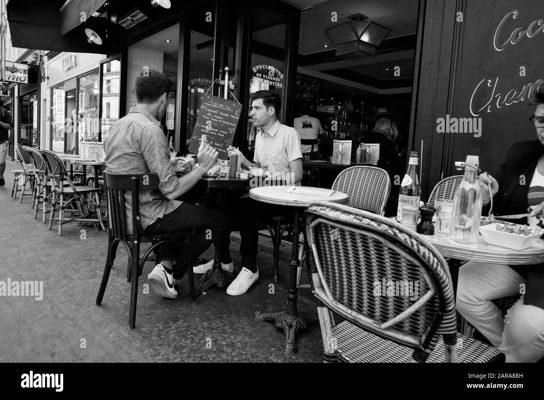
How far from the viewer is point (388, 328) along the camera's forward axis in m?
1.08

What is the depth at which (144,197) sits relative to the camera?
237cm

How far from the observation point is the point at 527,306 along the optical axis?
145 cm

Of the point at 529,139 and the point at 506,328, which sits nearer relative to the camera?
the point at 506,328

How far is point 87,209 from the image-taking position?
526 cm

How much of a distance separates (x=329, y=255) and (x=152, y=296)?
204 centimetres

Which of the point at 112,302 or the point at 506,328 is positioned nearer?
the point at 506,328

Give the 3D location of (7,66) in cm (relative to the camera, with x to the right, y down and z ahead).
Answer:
(-968, -488, 1309)

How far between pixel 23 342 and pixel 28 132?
19.8 m

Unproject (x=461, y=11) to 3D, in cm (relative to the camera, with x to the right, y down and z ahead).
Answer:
(138, -137, 260)

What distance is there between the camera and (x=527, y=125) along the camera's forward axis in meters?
2.35

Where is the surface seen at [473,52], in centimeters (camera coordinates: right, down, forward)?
(145, -106, 256)

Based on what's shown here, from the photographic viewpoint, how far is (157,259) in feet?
9.07

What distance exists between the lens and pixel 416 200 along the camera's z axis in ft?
5.22

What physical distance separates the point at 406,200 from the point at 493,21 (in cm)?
177

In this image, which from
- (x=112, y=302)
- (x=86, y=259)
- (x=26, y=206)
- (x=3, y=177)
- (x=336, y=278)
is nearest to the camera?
(x=336, y=278)

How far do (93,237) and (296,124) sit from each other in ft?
17.0

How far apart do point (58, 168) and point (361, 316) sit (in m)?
4.72

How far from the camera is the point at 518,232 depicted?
1.42m

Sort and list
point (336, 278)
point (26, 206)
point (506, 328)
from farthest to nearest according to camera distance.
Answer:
1. point (26, 206)
2. point (506, 328)
3. point (336, 278)

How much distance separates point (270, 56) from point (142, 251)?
289 centimetres

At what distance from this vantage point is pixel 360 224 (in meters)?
0.97
